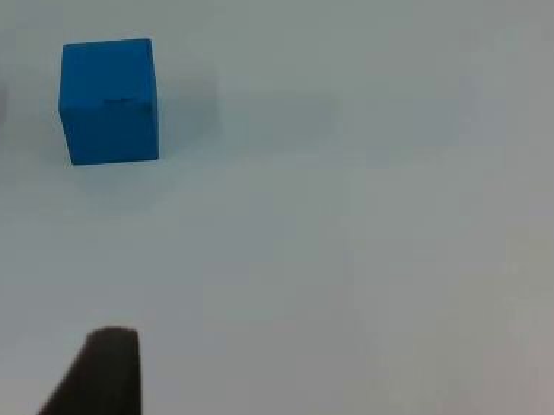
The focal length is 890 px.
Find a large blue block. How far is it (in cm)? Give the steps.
Pixel: (108, 101)
Edges: (103, 40), (112, 162)
Apparent span = √((112 - 103)² + (162 - 40)²) = 122 px
Actual span ≈ 6.8 cm
Depth = focal length × actual span / apparent span = 890 × 6.8 / 122 = 49.6 cm
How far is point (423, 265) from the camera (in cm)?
44.6
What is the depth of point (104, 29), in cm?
57.4
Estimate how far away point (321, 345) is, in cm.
42.1
